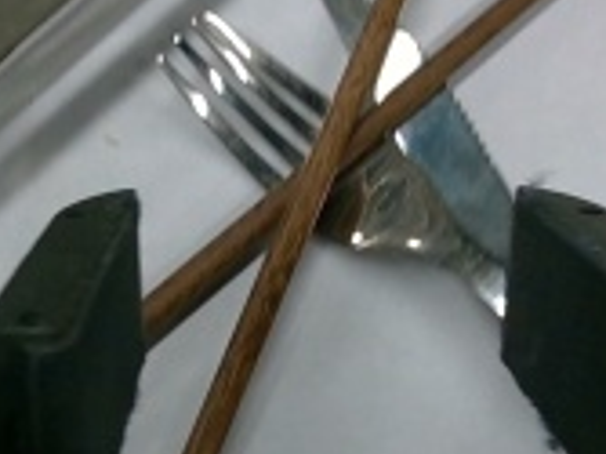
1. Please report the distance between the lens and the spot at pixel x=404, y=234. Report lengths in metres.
0.157 metres or so.
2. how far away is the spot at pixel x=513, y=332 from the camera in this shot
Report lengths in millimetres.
Roughly 103 millimetres.
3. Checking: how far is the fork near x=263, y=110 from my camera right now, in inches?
It's about 6.5 inches away.
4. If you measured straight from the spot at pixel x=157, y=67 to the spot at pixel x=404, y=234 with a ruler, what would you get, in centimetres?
Estimated: 6.3 centimetres.
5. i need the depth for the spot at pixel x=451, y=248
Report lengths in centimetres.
Estimated at 15.7 centimetres.
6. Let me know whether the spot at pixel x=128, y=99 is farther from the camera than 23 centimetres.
No.
